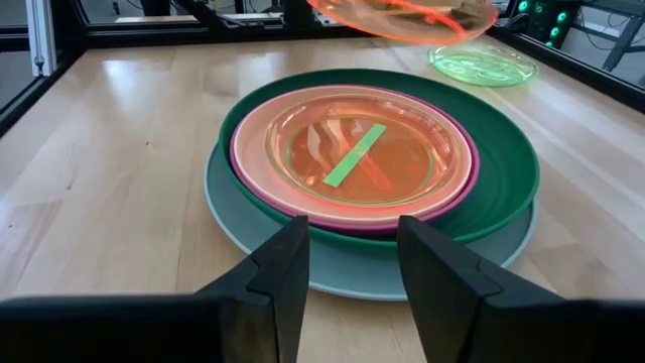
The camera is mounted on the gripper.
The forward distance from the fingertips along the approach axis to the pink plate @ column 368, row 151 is one hundred seventy-one millimetres.
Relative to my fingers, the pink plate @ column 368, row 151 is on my right.
